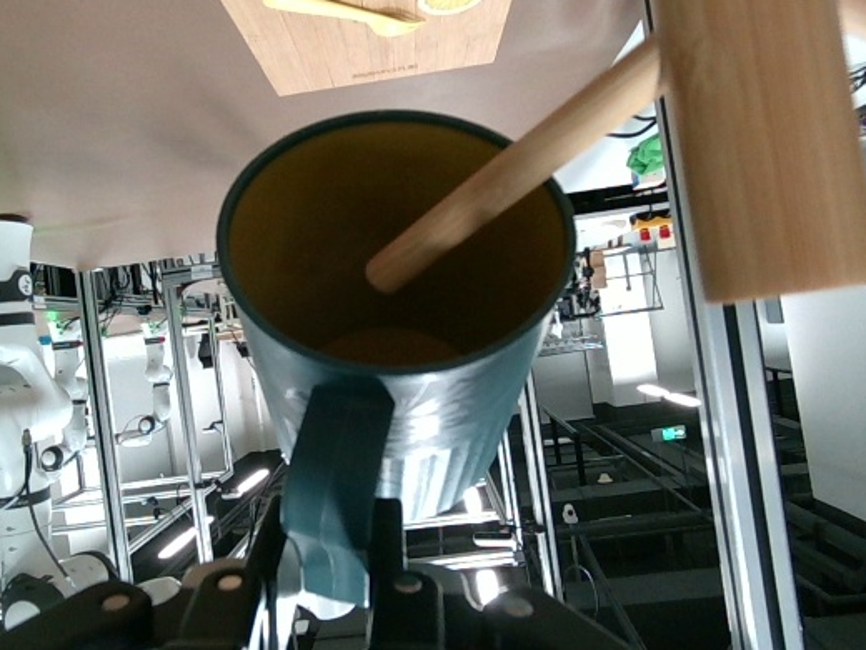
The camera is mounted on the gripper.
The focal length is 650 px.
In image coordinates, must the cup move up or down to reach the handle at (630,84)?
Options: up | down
up
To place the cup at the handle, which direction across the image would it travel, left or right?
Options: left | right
right
